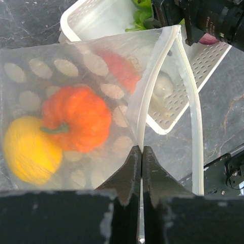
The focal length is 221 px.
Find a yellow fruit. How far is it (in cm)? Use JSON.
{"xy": [28, 150], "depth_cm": 26.2}
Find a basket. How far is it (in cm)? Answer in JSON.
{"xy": [213, 53], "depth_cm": 40.7}
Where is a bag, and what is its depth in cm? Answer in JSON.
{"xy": [13, 71], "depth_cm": 28.3}
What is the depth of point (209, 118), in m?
0.490
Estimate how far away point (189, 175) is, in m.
0.468
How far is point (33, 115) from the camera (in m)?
0.274
